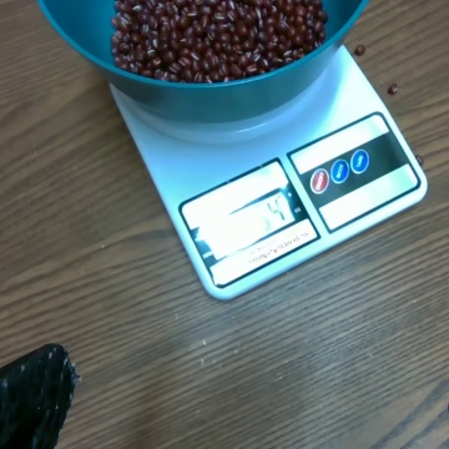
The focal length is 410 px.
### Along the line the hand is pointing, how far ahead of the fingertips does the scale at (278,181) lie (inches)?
6.4 in

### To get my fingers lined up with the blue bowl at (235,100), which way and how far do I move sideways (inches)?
0.6 in left

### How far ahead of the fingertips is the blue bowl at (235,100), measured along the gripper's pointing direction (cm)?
12.4 cm

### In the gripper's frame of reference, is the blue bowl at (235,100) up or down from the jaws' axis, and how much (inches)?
1.6 in up

